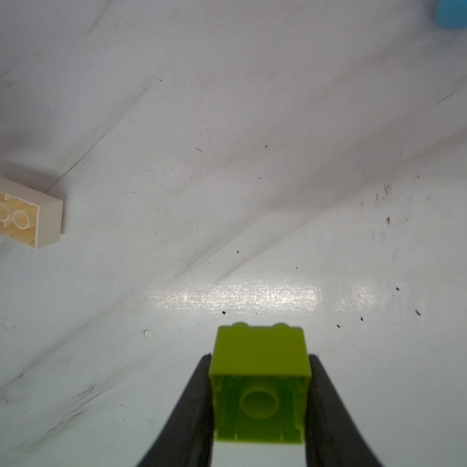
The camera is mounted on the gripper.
- Looking at the picture, what's the actual width of the lime-green plastic cube? Tell me briefly.
- Approximately 1.2 inches.
